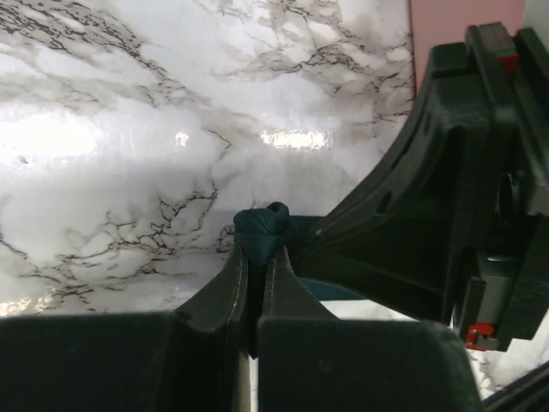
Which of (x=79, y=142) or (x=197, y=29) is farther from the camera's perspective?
(x=197, y=29)

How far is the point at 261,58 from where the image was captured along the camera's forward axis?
7.38 inches

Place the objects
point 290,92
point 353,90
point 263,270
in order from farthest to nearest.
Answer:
point 353,90
point 290,92
point 263,270

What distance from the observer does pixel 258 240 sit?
5.14 inches

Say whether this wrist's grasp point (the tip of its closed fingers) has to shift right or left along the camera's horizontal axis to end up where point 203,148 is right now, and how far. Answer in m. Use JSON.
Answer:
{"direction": "left", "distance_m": 0.032}

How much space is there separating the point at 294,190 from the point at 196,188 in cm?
6.1

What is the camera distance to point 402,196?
108mm

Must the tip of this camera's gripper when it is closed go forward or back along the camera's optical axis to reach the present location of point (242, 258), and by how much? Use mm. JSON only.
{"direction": "back", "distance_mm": 27}

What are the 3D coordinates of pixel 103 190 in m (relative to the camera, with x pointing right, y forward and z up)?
(-0.080, 0.155, 0.009)

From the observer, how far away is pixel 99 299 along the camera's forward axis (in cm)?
15.8

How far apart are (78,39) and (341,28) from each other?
15.0cm

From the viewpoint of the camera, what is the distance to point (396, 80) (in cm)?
24.0

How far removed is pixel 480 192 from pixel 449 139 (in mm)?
19

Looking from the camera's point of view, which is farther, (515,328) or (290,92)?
(290,92)

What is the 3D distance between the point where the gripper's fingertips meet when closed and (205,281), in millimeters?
51

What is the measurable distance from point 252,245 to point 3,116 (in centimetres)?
11.4

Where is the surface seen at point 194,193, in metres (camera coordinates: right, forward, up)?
(-0.043, 0.176, 0.009)

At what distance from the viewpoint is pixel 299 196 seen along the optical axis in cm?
20.8

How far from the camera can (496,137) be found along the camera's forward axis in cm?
7.9

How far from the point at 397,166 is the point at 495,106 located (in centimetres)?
4.3

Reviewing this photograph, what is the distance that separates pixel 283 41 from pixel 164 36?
0.222ft

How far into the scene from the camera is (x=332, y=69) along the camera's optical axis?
0.212m

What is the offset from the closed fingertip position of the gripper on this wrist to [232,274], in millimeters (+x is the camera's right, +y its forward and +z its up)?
(-8, -44, -1)

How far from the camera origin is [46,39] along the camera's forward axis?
139 mm

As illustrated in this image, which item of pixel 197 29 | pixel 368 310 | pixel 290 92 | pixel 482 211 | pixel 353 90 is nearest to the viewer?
pixel 482 211

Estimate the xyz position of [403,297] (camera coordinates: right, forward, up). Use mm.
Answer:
(57, 151, -39)
